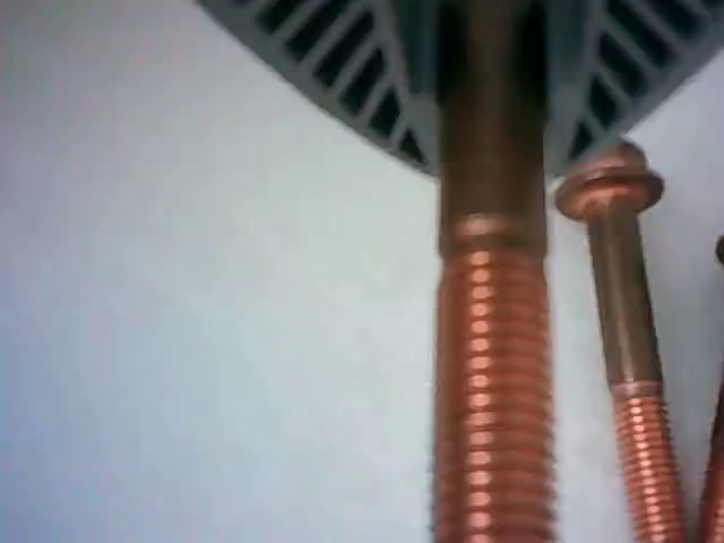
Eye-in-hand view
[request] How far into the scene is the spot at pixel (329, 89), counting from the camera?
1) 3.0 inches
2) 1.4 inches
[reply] 1
